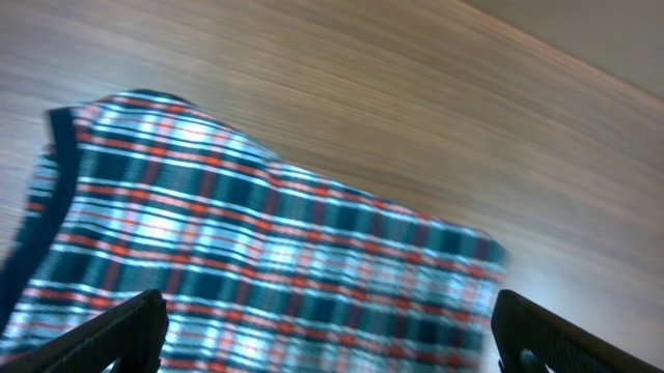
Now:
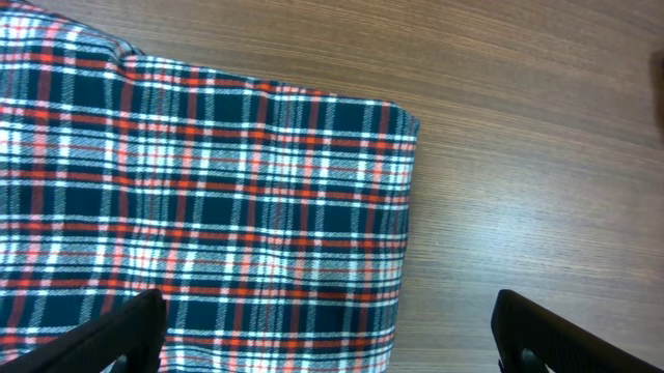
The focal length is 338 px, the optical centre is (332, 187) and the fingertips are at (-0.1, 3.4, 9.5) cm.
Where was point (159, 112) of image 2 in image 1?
[290, 216]
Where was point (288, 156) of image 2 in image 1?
[392, 268]
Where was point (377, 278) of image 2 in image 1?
out of view
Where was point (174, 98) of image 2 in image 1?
[305, 206]
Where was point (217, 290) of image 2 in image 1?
out of view
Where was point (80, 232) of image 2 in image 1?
[197, 313]
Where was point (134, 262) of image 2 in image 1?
[241, 350]
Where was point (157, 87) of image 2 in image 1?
[292, 194]
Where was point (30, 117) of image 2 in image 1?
[189, 209]
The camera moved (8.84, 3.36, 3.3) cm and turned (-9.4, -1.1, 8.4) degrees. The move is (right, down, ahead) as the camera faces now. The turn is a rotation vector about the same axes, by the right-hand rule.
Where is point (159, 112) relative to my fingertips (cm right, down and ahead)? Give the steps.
Match in image 1: (290, 216)
Lens distortion: small
Corrected for the turn = (290, 216) rotated by (9.4, 1.1, -8.4) degrees = (297, 166)
Disparity in x = 297 − 159 = 138 px
Pixels from centre = 297 − 332 = -35 px
Depth = (focal length × move right − pixels from centre × move ahead) ÷ disparity = (338 × 8.84 − (-35) × 3.3) ÷ 138 = (2987.92 − (-115.5)) ÷ 138 = 3103.42 ÷ 138 = 22.5 cm
Right of the camera = (x − centre x) × depth ÷ focal length = (159 − 332) × 22.5 ÷ 338 = -11.5 cm
Down from the camera = (y − centre y) × depth ÷ focal length = (112 − 187) × 22.5 ÷ 338 = -5.0 cm
Offset = (right, down, depth) − fingertips = (-11.5, -5.0, 22.5) − (-0.1, 3.4, 9.5) = (-11.4, -8.4, 13.0) cm
Is that point where the fingertips would close? no
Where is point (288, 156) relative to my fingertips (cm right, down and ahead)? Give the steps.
Match in image 1: (392, 268)
Lens distortion: small
Corrected for the turn = (392, 268) rotated by (9.4, 1.1, -8.4) degrees = (404, 202)
Disparity in x = 404 − 288 = 116 px
Pixels from centre = 404 − 332 = 72 px
Depth = (focal length × move right − pixels from centre × move ahead) ÷ disparity = (338 × 8.84 − 72 × 3.3) ÷ 116 = (2987.92 − 237.6) ÷ 116 = 2750.32 ÷ 116 = 23.7 cm
Right of the camera = (x − centre x) × depth ÷ focal length = (288 − 332) × 23.7 ÷ 338 = -3.1 cm
Down from the camera = (y − centre y) × depth ÷ focal length = (156 − 187) × 23.7 ÷ 338 = -2.2 cm
Offset = (right, down, depth) − fingertips = (-3.1, -2.2, 23.7) − (-0.1, 3.4, 9.5) = (-3.0, -5.6, 14.2) cm
Is that point where the fingertips would close? no
